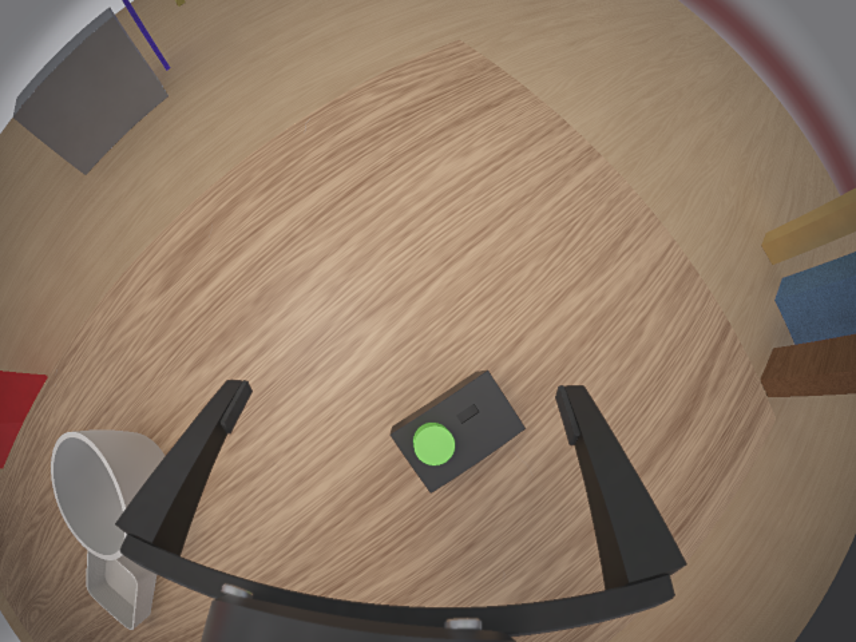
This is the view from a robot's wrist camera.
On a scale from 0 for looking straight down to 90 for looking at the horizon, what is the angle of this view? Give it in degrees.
10 degrees
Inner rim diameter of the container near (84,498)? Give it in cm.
9.2 cm
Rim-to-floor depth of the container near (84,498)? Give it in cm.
7.2 cm
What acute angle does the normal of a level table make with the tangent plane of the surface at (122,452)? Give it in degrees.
2 degrees
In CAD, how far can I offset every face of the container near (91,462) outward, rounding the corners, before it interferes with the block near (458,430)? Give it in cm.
19.1 cm
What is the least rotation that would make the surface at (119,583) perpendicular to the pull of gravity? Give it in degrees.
1 degree
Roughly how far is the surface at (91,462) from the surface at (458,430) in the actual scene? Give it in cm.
31.9 cm
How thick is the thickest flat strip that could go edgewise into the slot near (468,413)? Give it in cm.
0.7 cm
